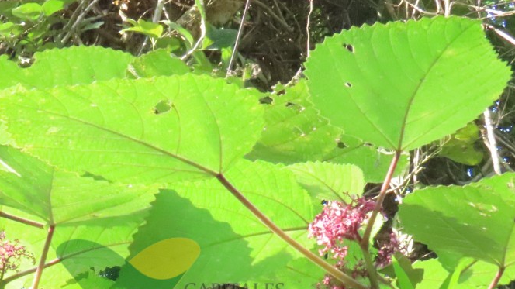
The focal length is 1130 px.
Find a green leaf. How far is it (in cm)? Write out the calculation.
Position in the image: (136, 128)
Edges: (4, 123), (260, 128)
Size in pixels = √((260 − 4)² + (128 − 123)²) = 256 px
True size ≈ 19.1 cm
Depth = focal length × true size ÷ size in pixels = 1130 × 19.1 ÷ 256 = 84.3 cm
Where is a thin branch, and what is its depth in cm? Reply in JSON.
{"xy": [297, 245], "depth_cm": 88.1}
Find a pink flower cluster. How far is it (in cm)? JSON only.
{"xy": [337, 246], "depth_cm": 92.5}
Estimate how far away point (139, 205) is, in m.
0.91
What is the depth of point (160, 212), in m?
0.94
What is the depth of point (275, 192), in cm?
94.8
